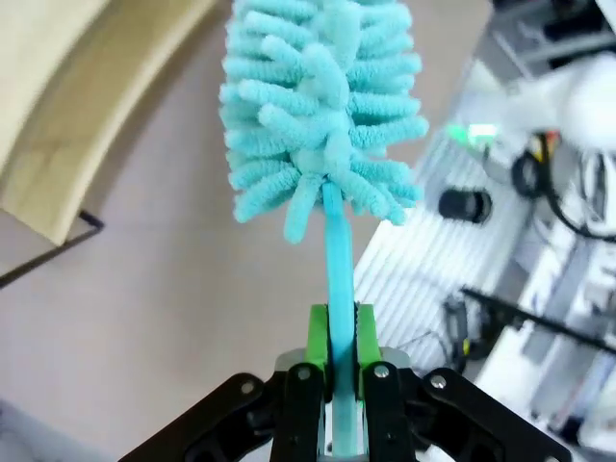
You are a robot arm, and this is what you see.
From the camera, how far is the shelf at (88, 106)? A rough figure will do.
11 inches.
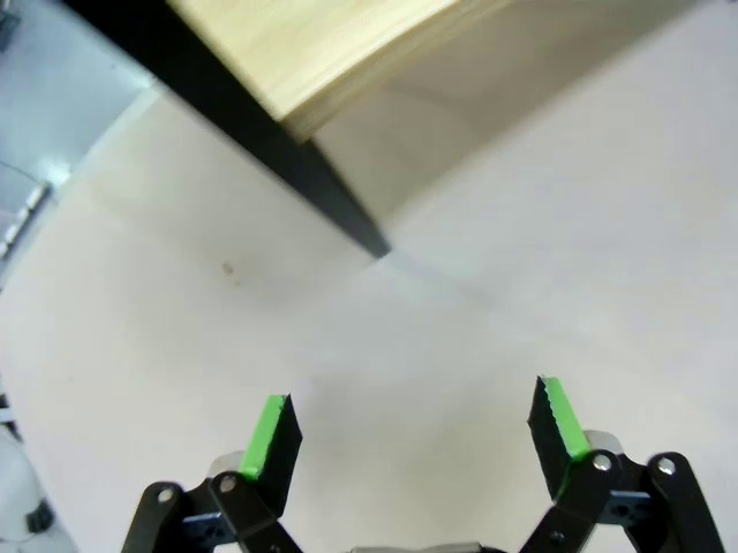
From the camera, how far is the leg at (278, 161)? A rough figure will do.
4 inches.
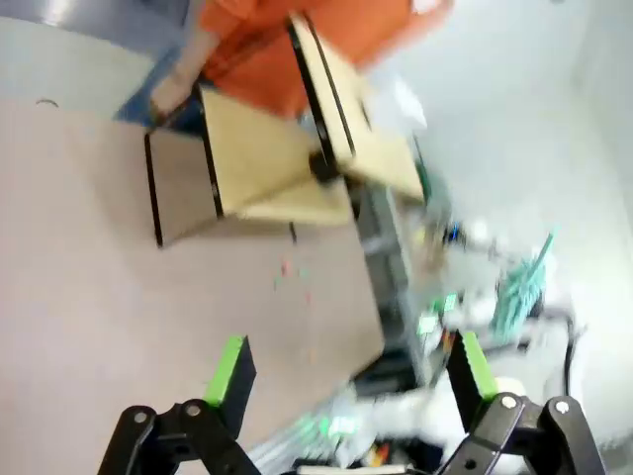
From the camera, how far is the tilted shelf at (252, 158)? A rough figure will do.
22 inches.
